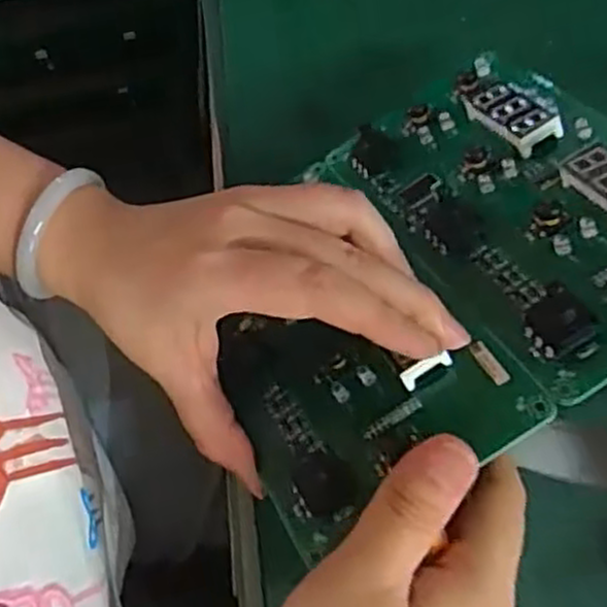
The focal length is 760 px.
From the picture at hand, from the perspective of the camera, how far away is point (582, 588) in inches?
15.12

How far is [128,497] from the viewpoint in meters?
0.520

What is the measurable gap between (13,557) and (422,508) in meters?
0.131

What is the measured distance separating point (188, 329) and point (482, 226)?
0.428 feet

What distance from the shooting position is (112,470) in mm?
503

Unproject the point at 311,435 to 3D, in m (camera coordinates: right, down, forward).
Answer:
(0.001, 0.048, 0.312)

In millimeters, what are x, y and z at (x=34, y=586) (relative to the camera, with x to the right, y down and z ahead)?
(-88, 89, 254)

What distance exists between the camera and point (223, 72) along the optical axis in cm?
42.6

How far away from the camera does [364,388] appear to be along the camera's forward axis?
1.036ft

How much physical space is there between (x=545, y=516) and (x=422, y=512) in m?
0.138

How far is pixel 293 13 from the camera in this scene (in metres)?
0.425

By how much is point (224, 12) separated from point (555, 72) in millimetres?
186

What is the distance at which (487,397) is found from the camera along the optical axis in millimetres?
298

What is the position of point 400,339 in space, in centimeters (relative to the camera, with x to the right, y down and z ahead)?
(3.1, 1.0, 27.6)

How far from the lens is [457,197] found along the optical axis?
0.343 metres

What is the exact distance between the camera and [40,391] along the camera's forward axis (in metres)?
0.278
